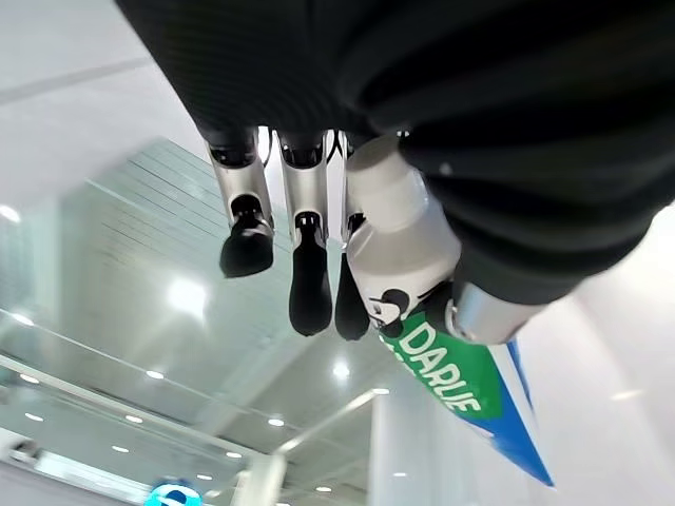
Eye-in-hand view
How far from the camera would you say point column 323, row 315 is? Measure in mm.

131 mm

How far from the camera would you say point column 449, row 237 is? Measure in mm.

102 mm

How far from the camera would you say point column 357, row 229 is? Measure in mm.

112 mm

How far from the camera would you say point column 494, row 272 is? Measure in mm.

74 mm

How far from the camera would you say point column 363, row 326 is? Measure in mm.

137 mm

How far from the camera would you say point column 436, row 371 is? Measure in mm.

134 mm

